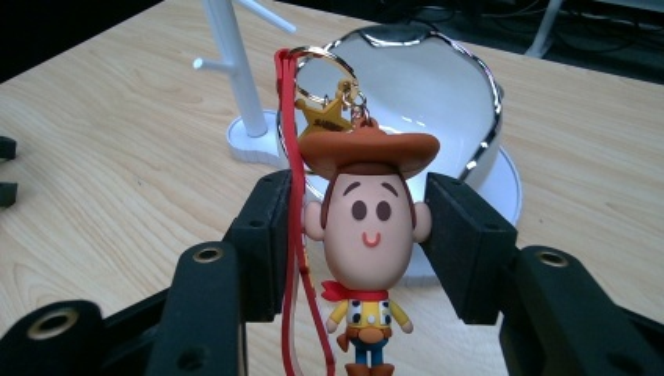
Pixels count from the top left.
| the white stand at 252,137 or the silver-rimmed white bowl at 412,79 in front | silver-rimmed white bowl |
